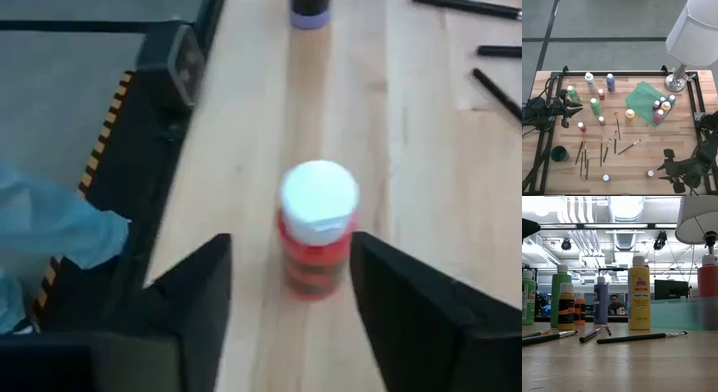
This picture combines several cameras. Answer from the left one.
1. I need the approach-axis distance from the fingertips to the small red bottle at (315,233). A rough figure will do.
3 cm
